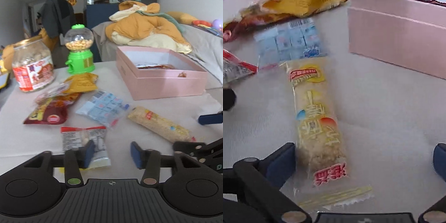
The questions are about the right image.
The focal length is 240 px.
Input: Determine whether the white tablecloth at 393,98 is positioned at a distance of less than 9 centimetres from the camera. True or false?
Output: False
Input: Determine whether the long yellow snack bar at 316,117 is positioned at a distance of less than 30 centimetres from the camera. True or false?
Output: True
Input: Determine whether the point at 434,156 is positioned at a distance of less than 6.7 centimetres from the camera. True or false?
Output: False
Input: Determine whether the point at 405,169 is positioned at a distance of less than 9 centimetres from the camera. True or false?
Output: False
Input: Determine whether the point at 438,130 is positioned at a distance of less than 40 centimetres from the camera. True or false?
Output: True
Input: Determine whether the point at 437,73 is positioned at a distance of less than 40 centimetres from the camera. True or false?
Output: True
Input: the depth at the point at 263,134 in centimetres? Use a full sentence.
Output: The camera sees the point at 263,134 at a depth of 17.9 centimetres.
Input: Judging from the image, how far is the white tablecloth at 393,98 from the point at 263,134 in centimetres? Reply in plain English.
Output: Straight-line distance, the white tablecloth at 393,98 to the point at 263,134: 10.8 centimetres.
